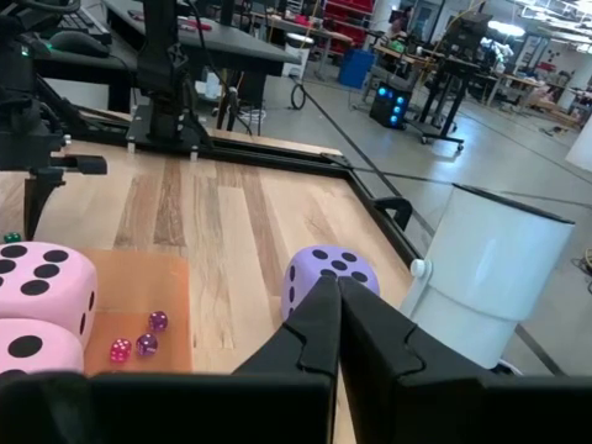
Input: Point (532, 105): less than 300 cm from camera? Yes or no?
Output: No
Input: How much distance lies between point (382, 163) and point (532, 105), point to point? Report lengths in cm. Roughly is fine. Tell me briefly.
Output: The vector from point (382, 163) to point (532, 105) has a length of 326 cm.
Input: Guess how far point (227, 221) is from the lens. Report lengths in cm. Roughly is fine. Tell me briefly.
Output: In this image, the depth of point (227, 221) is roughly 58 cm.
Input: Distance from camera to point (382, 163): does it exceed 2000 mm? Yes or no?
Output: Yes
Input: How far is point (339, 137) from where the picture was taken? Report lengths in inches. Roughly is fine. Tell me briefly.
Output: Point (339, 137) sits 158 in from the camera.
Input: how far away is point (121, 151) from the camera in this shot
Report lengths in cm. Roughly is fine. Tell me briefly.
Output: The depth of point (121, 151) is 70 cm.
